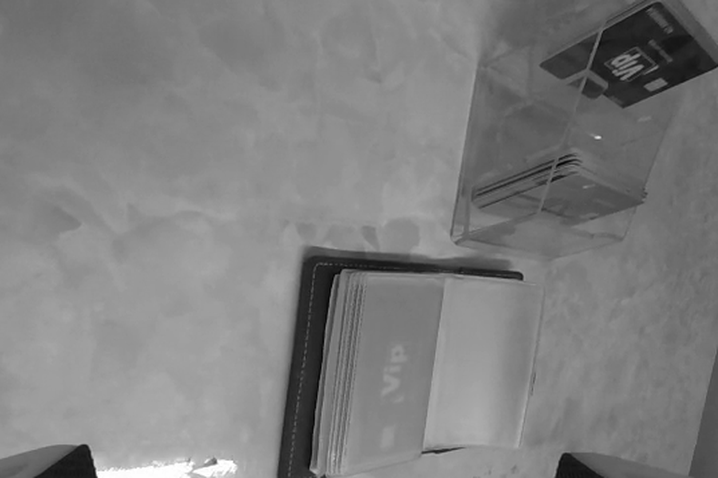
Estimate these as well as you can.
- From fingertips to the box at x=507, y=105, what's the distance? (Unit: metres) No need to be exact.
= 0.26
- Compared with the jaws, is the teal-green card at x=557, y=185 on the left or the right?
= right
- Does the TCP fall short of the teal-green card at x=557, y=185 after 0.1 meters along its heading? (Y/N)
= Y.
